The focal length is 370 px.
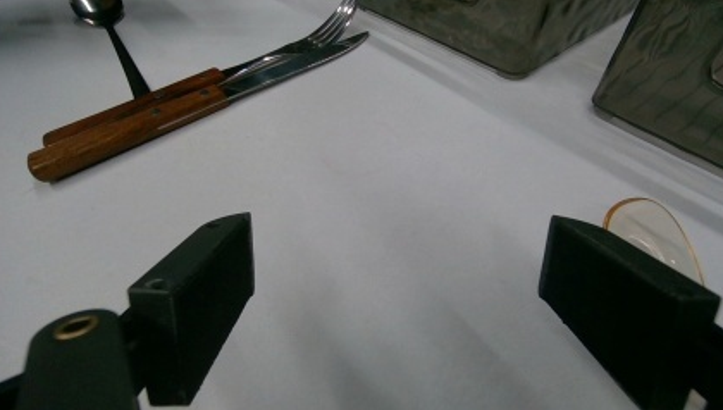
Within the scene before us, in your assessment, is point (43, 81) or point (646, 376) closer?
point (646, 376)

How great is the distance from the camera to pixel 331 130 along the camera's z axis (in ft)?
0.640

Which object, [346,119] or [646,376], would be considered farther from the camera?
[346,119]

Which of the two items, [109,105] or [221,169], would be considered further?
[109,105]

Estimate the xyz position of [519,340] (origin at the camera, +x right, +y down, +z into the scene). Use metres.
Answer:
(0.051, 0.044, 0.121)

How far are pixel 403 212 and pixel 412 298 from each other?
0.039m

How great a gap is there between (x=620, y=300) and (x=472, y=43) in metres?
0.184

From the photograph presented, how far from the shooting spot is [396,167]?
0.174 metres

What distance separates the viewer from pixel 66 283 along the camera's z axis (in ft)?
0.483

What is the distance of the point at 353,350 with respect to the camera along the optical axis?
123mm

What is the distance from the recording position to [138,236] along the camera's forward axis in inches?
6.29

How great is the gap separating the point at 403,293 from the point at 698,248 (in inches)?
4.31

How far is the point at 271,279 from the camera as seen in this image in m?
0.142

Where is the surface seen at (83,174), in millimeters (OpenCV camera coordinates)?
(-141, -15, 187)

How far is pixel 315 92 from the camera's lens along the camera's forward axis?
0.218 m

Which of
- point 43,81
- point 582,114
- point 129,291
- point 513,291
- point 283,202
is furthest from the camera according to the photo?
point 43,81

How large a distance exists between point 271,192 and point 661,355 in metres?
0.145

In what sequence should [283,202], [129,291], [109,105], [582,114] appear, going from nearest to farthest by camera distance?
[129,291] → [283,202] → [582,114] → [109,105]

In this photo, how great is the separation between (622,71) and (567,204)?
0.070m

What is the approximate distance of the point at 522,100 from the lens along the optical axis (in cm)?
19.9

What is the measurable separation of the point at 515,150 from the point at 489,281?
0.072 metres

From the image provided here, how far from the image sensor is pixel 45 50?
276 millimetres

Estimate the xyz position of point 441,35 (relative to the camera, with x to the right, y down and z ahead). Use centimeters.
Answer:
(5.0, -10.5, 23.2)
